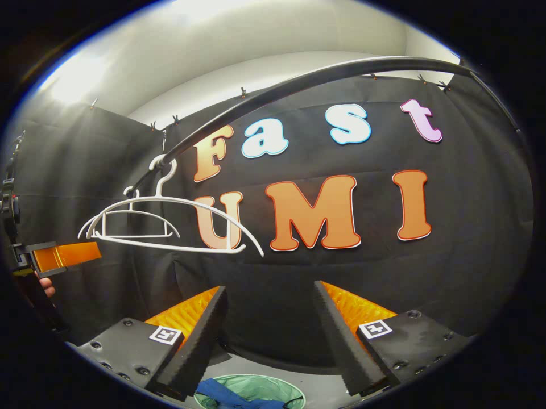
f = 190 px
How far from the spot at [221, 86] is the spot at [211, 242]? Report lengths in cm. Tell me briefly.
219.4 centimetres
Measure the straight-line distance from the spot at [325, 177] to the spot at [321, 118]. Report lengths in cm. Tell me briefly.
Close to 37.7 centimetres.
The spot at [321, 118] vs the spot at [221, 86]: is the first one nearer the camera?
Yep
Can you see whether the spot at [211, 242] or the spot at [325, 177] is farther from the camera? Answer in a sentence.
I'd go with the spot at [211, 242].
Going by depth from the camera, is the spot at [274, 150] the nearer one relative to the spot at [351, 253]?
Nope
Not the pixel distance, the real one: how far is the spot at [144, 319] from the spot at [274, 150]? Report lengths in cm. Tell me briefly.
Just about 129.0 centimetres.
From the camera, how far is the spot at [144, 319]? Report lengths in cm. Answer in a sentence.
The depth is 63.4 centimetres.
